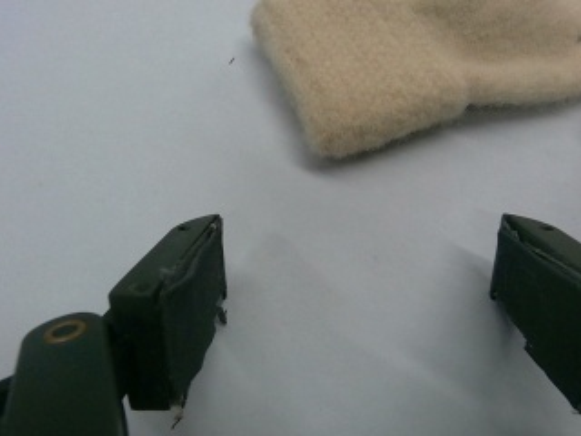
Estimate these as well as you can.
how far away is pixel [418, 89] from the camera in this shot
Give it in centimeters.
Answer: 11.5 centimeters
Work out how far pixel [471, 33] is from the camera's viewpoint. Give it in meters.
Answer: 0.126 meters
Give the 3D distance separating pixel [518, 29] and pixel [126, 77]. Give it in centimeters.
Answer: 14.1 centimeters
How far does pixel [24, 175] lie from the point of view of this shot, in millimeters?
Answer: 134 millimeters
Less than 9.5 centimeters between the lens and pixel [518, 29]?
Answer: no
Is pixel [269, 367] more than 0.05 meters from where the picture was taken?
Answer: yes
